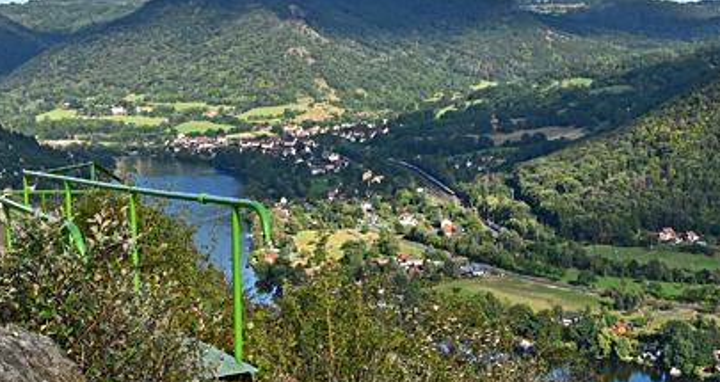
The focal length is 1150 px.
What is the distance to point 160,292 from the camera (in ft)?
24.1

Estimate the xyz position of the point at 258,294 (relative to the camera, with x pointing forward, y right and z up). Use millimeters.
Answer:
(14566, -1296, -1301)

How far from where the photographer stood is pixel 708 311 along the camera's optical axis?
267ft

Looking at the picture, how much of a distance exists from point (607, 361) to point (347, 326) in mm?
58544

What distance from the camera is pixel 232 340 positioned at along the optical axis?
366 inches

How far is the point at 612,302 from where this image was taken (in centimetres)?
8228

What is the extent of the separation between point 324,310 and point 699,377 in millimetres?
60720

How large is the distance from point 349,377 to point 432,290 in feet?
5.67

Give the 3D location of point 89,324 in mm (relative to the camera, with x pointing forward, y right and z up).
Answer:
(5915, -1408, -694)

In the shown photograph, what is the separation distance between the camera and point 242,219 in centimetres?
897

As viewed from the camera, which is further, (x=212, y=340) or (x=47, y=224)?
(x=212, y=340)

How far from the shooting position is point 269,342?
31.8 feet

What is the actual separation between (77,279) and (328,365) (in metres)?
3.52

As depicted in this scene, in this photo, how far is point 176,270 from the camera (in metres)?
9.97

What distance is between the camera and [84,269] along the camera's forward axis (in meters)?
6.32

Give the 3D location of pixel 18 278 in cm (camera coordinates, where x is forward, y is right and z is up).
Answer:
(616, -186, -48)

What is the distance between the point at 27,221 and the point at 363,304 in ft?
12.4

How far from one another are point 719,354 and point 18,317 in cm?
6742

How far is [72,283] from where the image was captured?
20.1ft
